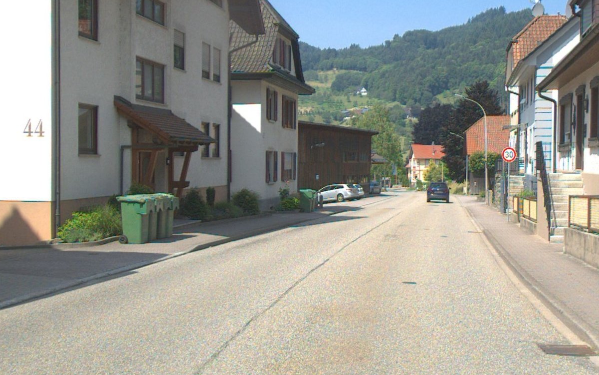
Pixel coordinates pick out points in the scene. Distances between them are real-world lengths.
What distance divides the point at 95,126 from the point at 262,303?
12853mm

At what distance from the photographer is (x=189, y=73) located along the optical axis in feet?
94.2

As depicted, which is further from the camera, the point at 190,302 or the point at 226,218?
the point at 226,218

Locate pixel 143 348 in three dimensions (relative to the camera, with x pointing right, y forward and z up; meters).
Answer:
(-1.44, 7.66, -1.42)

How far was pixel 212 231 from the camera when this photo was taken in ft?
78.7

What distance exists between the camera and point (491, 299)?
435 inches

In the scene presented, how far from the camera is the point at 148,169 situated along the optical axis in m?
25.9

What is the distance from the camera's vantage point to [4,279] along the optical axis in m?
12.7

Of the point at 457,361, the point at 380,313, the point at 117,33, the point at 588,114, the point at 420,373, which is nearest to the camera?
the point at 420,373

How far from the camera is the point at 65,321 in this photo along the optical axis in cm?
926

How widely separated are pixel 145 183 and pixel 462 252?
9.44 metres

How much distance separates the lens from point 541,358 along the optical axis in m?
7.21

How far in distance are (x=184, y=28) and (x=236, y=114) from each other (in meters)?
11.6

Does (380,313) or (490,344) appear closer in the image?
(490,344)

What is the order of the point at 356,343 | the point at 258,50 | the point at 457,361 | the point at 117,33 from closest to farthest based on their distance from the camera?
the point at 457,361
the point at 356,343
the point at 117,33
the point at 258,50

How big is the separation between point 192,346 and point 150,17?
18.6 metres

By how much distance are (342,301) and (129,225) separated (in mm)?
9887

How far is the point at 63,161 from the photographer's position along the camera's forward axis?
65.5 feet

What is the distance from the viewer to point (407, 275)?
1377 cm

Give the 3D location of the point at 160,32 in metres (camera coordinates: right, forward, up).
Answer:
(-4.26, 25.26, 4.56)

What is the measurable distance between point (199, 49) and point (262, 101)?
386 inches

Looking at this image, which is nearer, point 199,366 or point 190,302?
point 199,366

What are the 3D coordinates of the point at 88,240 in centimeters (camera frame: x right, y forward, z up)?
(-485, 1910, -118)
